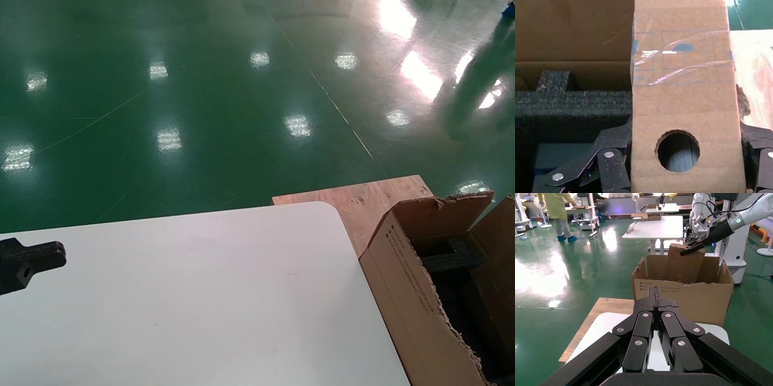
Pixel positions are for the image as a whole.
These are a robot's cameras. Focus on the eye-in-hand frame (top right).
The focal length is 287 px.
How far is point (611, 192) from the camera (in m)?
0.094
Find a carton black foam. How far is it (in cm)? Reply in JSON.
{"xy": [556, 113], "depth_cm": 37.7}
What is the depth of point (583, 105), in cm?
38.6
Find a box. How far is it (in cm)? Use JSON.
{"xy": [682, 117], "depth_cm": 12.8}
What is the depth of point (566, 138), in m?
0.419
